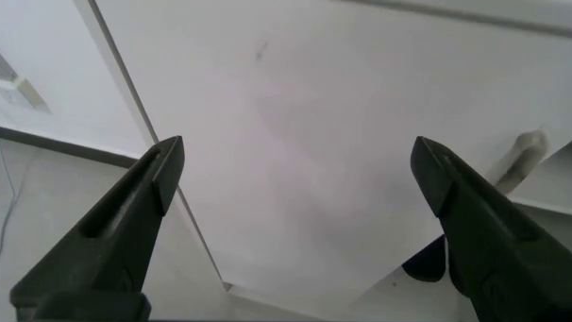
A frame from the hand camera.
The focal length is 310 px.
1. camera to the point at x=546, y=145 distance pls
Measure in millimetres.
195 millimetres.
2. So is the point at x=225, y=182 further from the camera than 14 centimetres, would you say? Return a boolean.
True
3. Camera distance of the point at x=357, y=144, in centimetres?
23.4 centimetres.
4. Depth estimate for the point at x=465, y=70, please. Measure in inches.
6.7 inches.
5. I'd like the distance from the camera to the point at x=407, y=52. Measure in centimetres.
16.7 centimetres.
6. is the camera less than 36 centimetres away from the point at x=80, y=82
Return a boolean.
False
